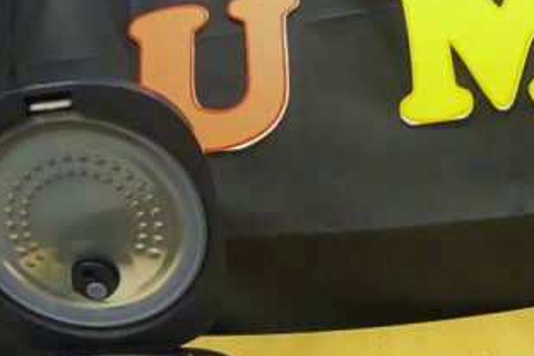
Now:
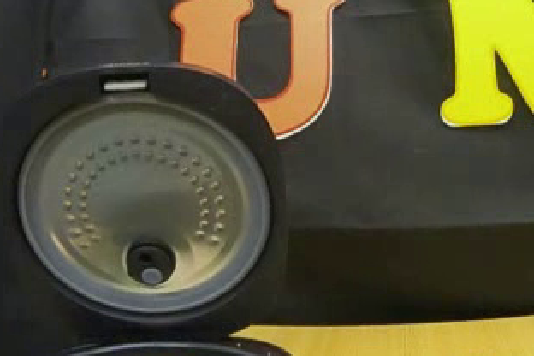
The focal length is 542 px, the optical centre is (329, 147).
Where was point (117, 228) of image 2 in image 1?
[60, 245]
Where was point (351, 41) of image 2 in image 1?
[307, 46]
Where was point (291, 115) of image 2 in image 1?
[251, 123]
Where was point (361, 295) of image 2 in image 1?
[336, 300]
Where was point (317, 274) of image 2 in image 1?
[288, 280]
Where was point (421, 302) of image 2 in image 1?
[396, 303]
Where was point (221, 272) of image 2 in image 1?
[165, 285]
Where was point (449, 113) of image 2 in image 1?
[408, 112]
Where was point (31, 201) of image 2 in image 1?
out of view
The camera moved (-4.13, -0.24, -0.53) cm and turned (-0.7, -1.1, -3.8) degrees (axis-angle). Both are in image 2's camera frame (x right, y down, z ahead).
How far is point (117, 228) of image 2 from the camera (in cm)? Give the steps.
In image 1: (60, 245)
Lens distortion: too large to triangulate
Depth by eye ≈ 38.6 cm
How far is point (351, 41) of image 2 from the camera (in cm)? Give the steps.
In image 1: (307, 46)
Lens distortion: too large to triangulate
Depth by eye ≈ 80.7 cm
